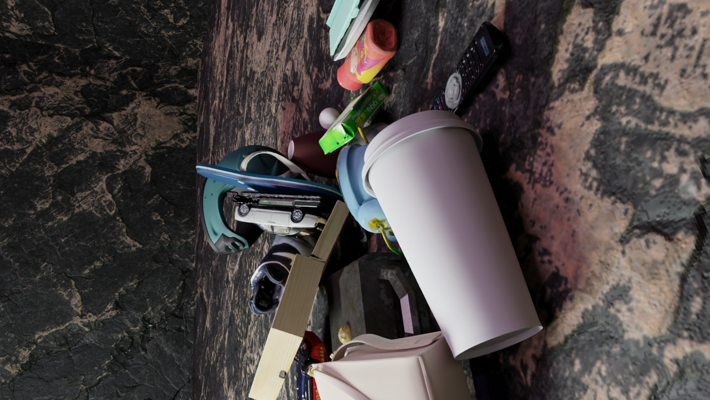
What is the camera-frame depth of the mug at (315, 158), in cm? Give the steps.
Edges: (287, 152), (339, 152)
Real size parallel to the image plane ≈ 9.7 cm
Size in the image = 339 - 287 = 52 px
Focal length ≈ 510 px
Distance = focal length * real size / size in the image = 510 * 9.7 / 52 = 95.1 cm
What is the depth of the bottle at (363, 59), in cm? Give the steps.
Edges: (391, 23), (347, 89)
Real size parallel to the image plane ≈ 12.4 cm
Size in the image = sqrt((391 - 347)^2 + (89 - 23)^2) = 79 px
Distance = focal length * real size / size in the image = 510 * 12.4 / 79 = 80.1 cm
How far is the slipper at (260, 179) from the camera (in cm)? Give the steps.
Edges: (198, 164), (342, 197)
Real size parallel to the image plane ≈ 27.1 cm
Size in the image = sqrt((342 - 198)^2 + (197 - 164)^2) = 148 px
Distance = focal length * real size / size in the image = 510 * 27.1 / 148 = 93.4 cm
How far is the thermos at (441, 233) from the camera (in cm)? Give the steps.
Edges: (407, 116), (485, 354)
Real size parallel to the image plane ≈ 24.6 cm
Size in the image = sqrt((485 - 407)^2 + (354 - 116)^2) = 250 px
Distance = focal length * real size / size in the image = 510 * 24.6 / 250 = 50.2 cm
